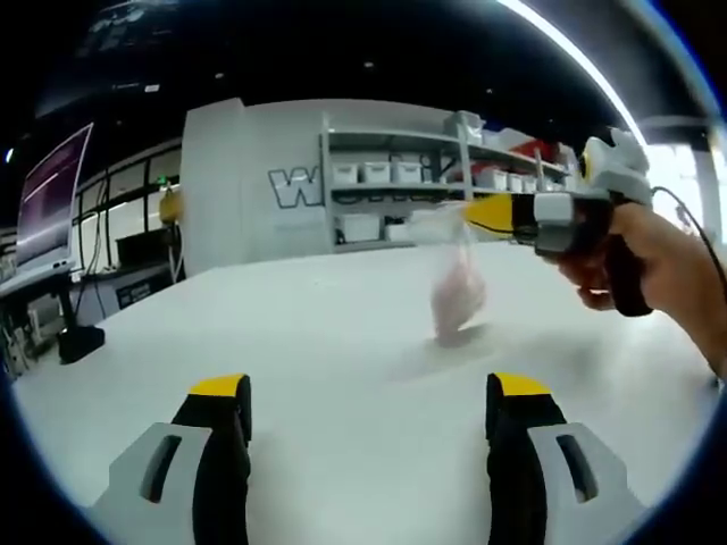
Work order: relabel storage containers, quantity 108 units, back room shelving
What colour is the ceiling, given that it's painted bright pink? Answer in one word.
Black

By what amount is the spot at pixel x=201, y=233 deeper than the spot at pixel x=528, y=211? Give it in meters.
1.98 m

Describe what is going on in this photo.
A hand on the right is holding a gripper device with a yellow tip, and a blurry, pinkish, see-through item hangs from it above a white table. Another gripper's two jaws show at the bottom of the view. Behind the table are a pale wall, metal shelves with containers, and a laptop on the left.

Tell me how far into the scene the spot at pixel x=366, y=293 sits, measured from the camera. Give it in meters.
0.40 m

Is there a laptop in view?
Yes, on the left.

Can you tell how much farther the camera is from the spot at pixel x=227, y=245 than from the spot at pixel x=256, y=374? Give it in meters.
2.10 m

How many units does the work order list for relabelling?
The work order lists 108 units.

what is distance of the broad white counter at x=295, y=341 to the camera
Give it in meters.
0.24 m

